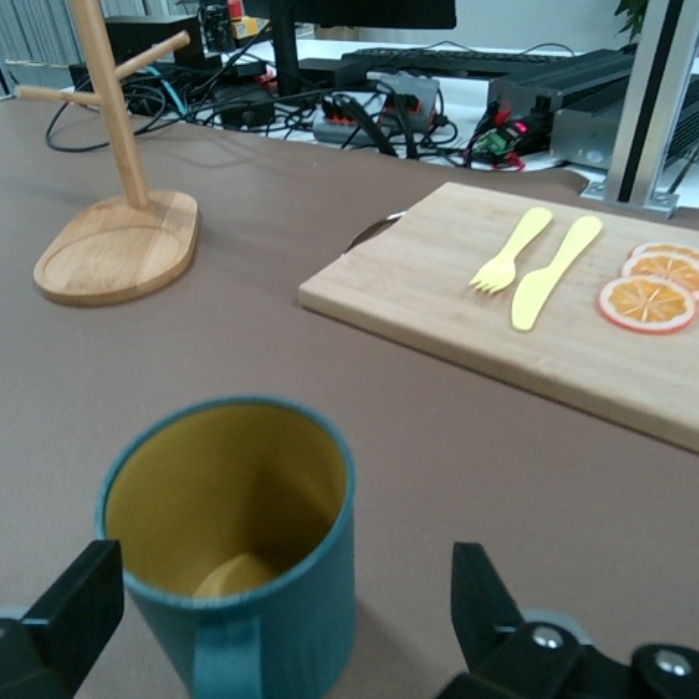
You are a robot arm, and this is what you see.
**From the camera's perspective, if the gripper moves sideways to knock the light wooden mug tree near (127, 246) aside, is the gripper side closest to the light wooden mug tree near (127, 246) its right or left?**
left

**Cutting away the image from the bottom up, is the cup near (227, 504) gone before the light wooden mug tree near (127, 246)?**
yes

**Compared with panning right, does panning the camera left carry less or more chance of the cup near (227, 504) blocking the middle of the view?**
more

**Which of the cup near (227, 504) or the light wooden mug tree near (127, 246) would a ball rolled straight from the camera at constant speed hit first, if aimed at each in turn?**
the cup

